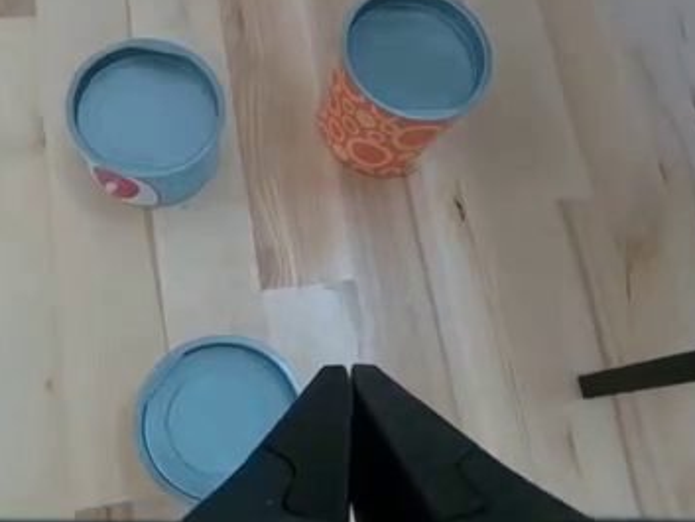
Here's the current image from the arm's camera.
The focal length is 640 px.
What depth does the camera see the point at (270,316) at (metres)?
0.282 metres.
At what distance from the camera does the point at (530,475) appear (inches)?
11.3 inches.
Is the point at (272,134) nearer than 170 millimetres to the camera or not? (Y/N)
N.
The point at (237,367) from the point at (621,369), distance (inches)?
6.7 inches.
